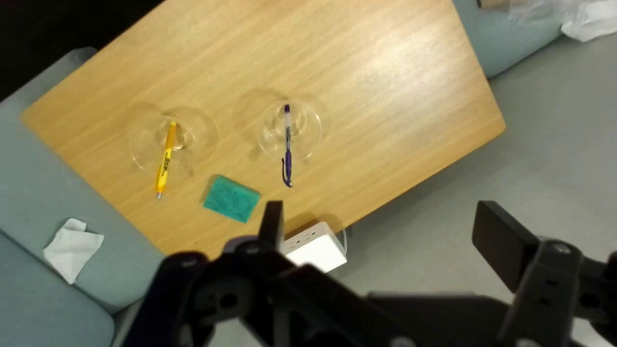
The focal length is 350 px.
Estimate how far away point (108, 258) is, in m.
0.984
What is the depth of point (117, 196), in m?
0.612
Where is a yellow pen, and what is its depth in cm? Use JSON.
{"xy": [164, 170], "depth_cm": 55.6}
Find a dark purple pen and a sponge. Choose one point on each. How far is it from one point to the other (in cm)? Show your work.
Dark purple pen: pixel (286, 159), depth ~ 58.8 cm
Sponge: pixel (232, 199), depth ~ 61.3 cm
Gap across the image ~ 11.6 cm
Depth gap = 61.3 - 58.8 = 2.5 cm
Distance = sqrt(gap across the image**2 + depth gap**2) = sqrt(11.6**2 + 2.5**2) = 11.9 cm
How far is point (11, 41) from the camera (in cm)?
114.1
